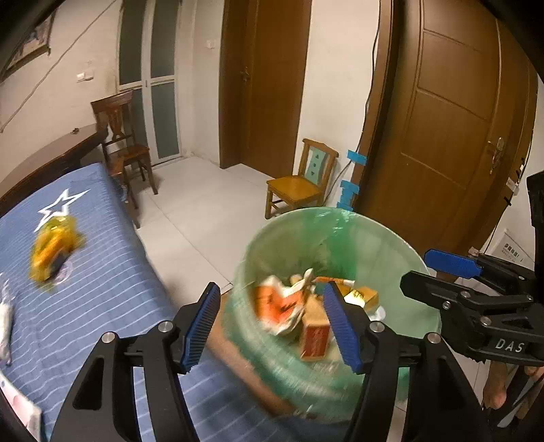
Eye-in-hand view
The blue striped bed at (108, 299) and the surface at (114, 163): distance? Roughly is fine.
about 1483 mm
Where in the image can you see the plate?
can't see any plate
